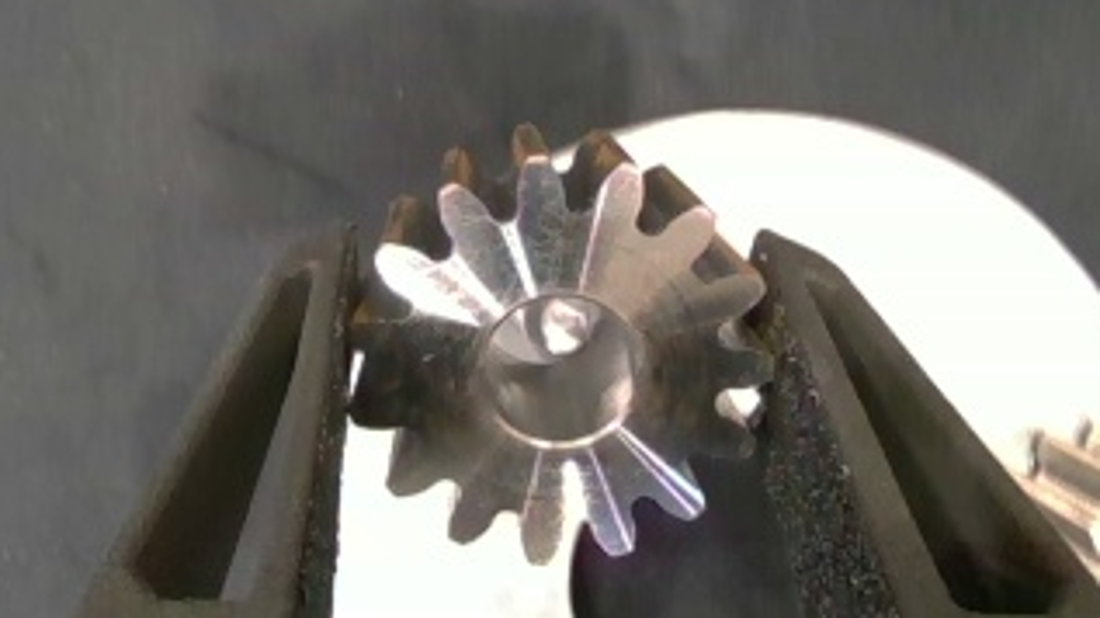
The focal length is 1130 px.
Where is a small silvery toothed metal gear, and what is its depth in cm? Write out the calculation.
Pixel: (550, 341)
Opposite edges: (516, 513), (616, 148)
Apparent size = √((616 - 516)² + (513 - 148)²) = 378 px
Physical size ≈ 3.8 cm
Distance from the camera = focal length · physical size / apparent size = 1130 · 3.8 / 378 = 11.4 cm
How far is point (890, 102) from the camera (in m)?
0.170
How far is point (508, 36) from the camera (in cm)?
16.4
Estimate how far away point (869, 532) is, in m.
0.084
